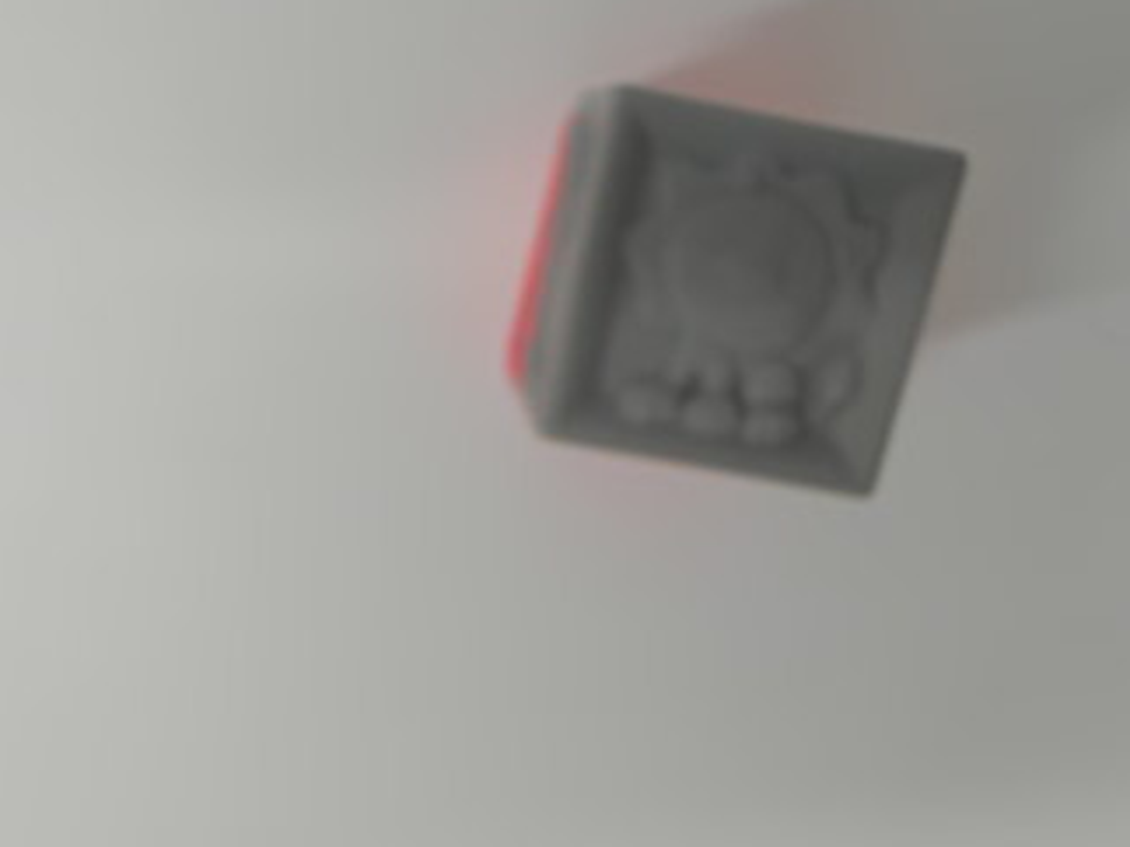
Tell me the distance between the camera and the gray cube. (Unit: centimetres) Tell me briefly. Somewhere near 27.3 cm.
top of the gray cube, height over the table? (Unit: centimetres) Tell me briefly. It reaches 10.7 cm.
